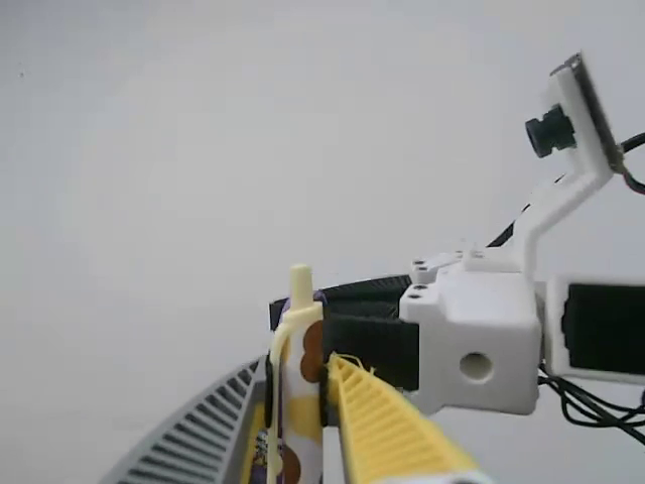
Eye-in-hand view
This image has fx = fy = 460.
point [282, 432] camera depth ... 12.2 cm
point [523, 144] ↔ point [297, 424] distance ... 63.0 cm
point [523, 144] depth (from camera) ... 64.6 cm
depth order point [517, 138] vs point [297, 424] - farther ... point [517, 138]
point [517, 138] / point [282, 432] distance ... 63.4 cm
